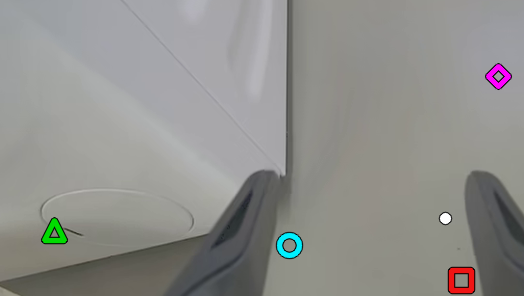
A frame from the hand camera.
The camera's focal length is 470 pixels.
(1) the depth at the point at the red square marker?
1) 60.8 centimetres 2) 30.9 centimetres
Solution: 2)
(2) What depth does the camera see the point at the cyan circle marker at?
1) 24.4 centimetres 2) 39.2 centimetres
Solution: 2)
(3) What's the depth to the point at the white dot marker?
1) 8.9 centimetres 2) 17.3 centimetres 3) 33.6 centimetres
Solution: 3)
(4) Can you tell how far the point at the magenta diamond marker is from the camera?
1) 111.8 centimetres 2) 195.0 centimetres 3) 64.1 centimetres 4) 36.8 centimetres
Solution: 4)
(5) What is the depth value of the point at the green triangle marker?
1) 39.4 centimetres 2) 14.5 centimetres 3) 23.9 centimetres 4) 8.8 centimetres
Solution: 1)
